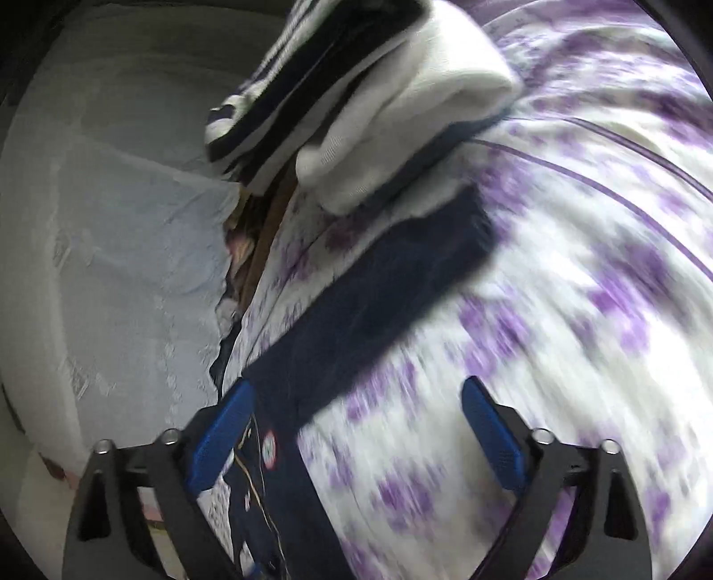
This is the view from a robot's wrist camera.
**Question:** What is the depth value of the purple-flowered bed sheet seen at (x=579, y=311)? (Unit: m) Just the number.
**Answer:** 0.091

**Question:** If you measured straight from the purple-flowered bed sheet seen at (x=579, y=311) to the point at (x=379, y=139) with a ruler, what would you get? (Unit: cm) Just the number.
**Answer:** 15.3

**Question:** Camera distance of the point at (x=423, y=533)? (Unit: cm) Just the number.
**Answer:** 11.9

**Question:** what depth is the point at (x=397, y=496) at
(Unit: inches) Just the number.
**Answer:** 5.9

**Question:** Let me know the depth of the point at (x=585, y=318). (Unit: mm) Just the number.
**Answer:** 88

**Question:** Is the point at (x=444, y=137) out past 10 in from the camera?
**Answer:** Nope

